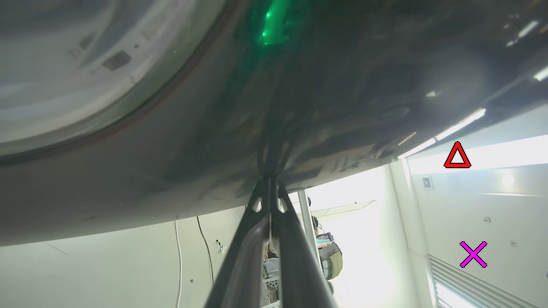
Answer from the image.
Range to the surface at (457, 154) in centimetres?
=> Approx. 258cm.
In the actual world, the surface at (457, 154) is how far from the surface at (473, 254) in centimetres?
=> Approx. 127cm.
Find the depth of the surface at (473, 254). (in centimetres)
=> Approx. 249cm.
